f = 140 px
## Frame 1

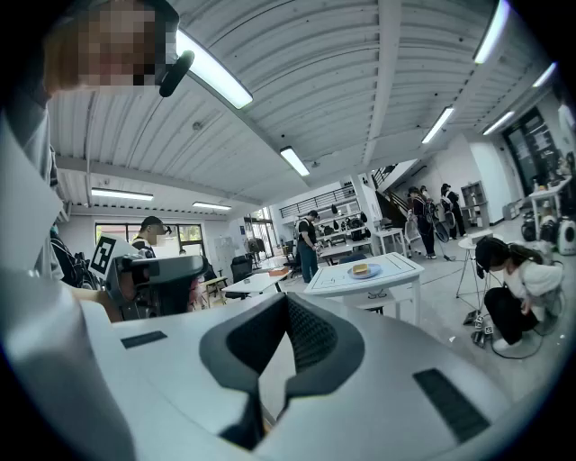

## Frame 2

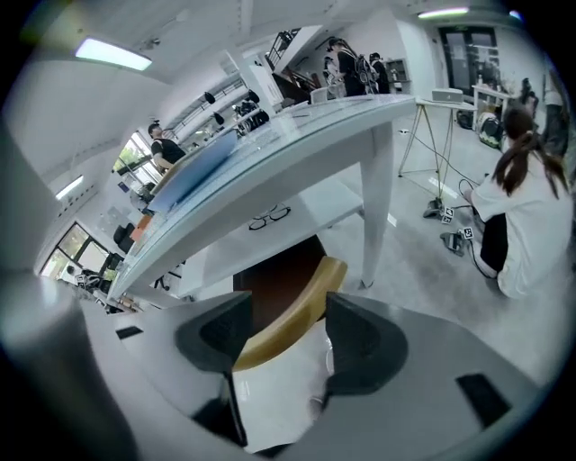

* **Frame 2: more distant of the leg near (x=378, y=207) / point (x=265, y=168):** The leg near (x=378, y=207).
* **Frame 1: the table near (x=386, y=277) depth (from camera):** 0.7 m.
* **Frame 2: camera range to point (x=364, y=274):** 0.6 m.
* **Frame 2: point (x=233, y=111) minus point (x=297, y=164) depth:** 2.1 m.
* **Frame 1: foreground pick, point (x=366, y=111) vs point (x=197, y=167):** Point (x=366, y=111).
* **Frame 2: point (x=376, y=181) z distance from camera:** 0.2 m.
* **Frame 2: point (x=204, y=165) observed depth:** 0.2 m.
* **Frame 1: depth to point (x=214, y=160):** 2.2 m.
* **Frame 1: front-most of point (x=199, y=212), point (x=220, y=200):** Point (x=220, y=200).
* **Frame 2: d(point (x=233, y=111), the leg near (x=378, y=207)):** 3.4 m.
